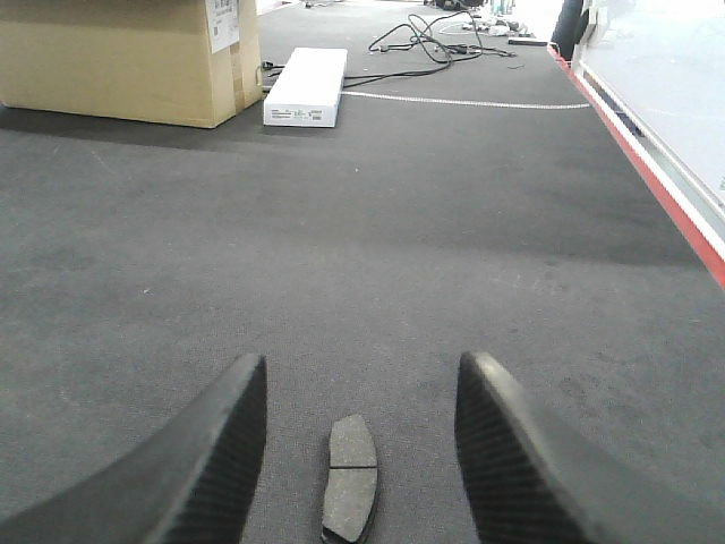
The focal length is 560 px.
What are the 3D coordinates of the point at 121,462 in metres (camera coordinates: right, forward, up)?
(-0.032, 0.074, -0.027)

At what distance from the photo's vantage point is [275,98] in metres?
1.10

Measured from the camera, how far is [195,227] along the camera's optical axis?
0.71 meters

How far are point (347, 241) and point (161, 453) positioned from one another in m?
0.61

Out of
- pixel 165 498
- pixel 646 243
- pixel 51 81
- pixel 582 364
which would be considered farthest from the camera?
pixel 51 81

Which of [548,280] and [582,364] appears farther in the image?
[548,280]

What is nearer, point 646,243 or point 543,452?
point 543,452

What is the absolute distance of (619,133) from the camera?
1.10 m

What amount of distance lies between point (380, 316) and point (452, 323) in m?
0.07

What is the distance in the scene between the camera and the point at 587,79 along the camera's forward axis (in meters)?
1.56

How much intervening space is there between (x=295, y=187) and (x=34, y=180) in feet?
1.24

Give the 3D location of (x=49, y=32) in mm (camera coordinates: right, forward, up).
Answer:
(-572, 1030, 405)

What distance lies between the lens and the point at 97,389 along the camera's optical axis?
0.46 meters

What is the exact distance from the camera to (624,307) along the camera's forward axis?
0.58 meters

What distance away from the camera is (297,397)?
45.7 cm

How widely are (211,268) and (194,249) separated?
4.9 cm

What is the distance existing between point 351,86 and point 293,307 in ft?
3.14

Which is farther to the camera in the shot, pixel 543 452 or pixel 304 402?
pixel 304 402

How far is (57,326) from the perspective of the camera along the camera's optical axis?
528 mm

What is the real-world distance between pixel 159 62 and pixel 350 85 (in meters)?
0.52

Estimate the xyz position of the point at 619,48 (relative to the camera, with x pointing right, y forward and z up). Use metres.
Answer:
(0.622, 1.372, 0.501)

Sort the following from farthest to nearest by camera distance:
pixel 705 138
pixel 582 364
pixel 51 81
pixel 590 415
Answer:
pixel 51 81 > pixel 705 138 > pixel 582 364 > pixel 590 415

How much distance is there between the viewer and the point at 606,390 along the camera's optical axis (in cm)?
47.4
